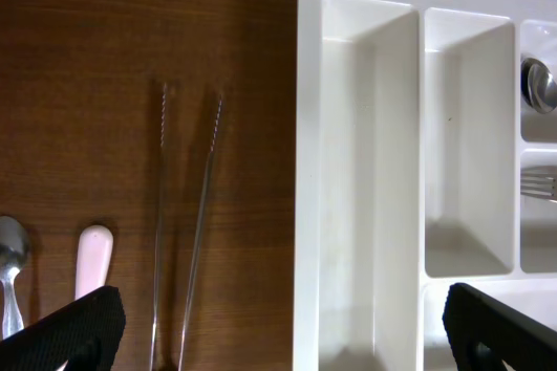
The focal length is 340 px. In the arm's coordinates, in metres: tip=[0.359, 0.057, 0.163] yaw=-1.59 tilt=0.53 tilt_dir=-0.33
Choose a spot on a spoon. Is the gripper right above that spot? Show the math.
Spoon: at (4, 252)
Going straight down, the gripper lands at: (245, 236)
Gap right in the image ≈ -0.163 m
Gap up in the image ≈ -0.009 m
Image right, in the arm's axes = (cos(yaw), sin(yaw)) = (cos(-1.59), sin(-1.59)) = (-0.019, -1.000)
Image up, in the arm's axes = (-sin(yaw), cos(yaw)) = (1.000, -0.019)
Move = gap right × image right + gap up × image up = -0.163 × (-0.019, -1.000) + (-0.009) × (1.000, -0.019) = (-0.006, 0.163) m
New position = tip + move = (0.359, 0.057) + (-0.006, 0.163) = (0.353, 0.220) m
Length of the move = √((-0.006)² + 0.163²) = 0.163 m
Lined up (within 0.02 m)? 0.163 ≥ 0.02, so no
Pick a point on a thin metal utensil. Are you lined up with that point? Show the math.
Thin metal utensil: at (212, 151)
Going straight down, the gripper lands at: (245, 236)
Gap right in the image ≈ -0.026 m
Gap up in the image ≈ 0.065 m
Image right, in the arm's axes = (cos(yaw), sin(yaw)) = (cos(-1.59), sin(-1.59)) = (-0.019, -1.000)
Image up, in the arm's axes = (-sin(yaw), cos(yaw)) = (1.000, -0.019)
Move = gap right × image right + gap up × image up = -0.026 × (-0.019, -1.000) + 0.065 × (1.000, -0.019) = (0.065, 0.025) m
New position = tip + move = (0.359, 0.057) + (0.065, 0.025) = (0.424, 0.082) m
Length of the move = √(0.065² + 0.025²) = 0.070 m
Lined up (within 0.02 m)? 0.070 ≥ 0.02, so no
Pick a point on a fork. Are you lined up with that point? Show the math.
Fork: at (556, 188)
Going straight down, the gripper lands at: (245, 236)
Gap right in the image ≈ 0.276 m
Gap up in the image ≈ 0.042 m
Image right, in the arm's axes = (cos(yaw), sin(yaw)) = (cos(-1.59), sin(-1.59)) = (-0.019, -1.000)
Image up, in the arm's axes = (-sin(yaw), cos(yaw)) = (1.000, -0.019)
Move = gap right × image right + gap up × image up = 0.276 × (-0.019, -1.000) + 0.042 × (1.000, -0.019) = (0.037, -0.277) m
New position = tip + move = (0.359, 0.057) + (0.037, -0.277) = (0.396, -0.220) m
Length of the move = √(0.037² + (-0.277)²) = 0.279 m
Lined up (within 0.02 m)? 0.279 ≥ 0.02, so no
